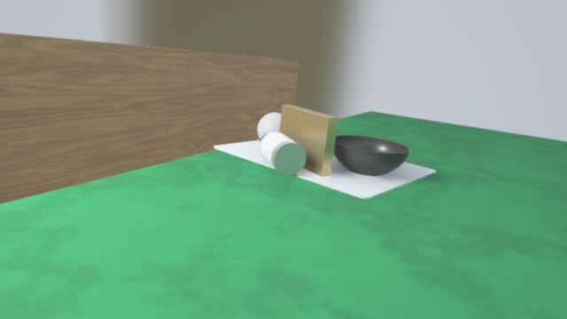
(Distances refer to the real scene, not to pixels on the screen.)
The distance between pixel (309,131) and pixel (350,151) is 7.2 cm.
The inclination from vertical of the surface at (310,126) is 0 deg.
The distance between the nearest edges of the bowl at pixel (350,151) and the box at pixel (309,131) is 1.9 cm.
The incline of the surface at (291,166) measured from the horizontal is 90 deg.
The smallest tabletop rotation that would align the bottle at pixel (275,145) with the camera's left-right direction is 71 deg.
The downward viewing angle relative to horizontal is 14 deg.
